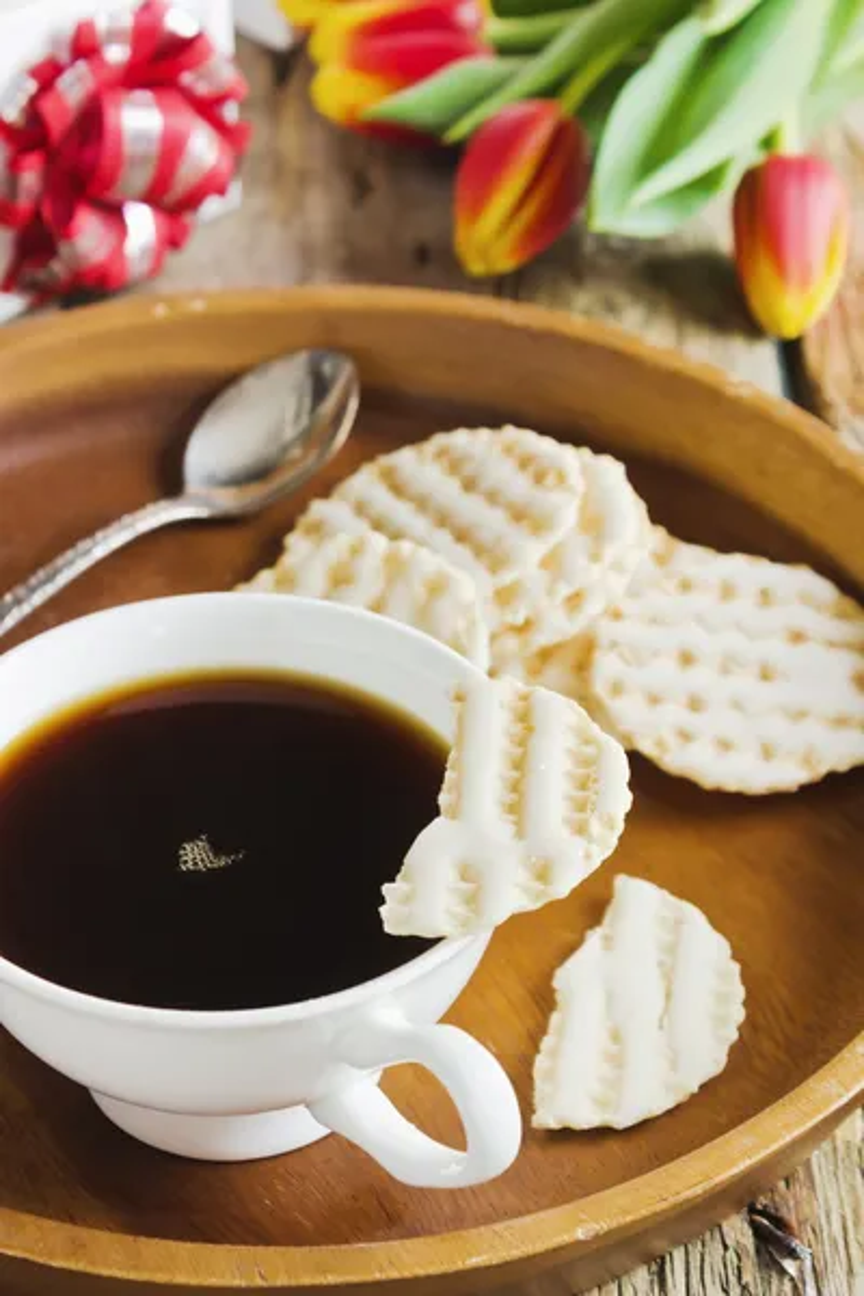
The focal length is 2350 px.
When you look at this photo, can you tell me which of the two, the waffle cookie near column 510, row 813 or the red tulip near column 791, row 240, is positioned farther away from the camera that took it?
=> red tulip
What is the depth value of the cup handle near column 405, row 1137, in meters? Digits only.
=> 0.400
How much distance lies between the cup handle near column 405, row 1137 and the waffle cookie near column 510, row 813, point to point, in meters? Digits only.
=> 0.062
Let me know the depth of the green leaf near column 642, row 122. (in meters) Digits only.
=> 0.629
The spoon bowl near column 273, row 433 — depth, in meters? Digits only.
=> 0.553
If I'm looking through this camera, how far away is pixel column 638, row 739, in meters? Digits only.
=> 0.494
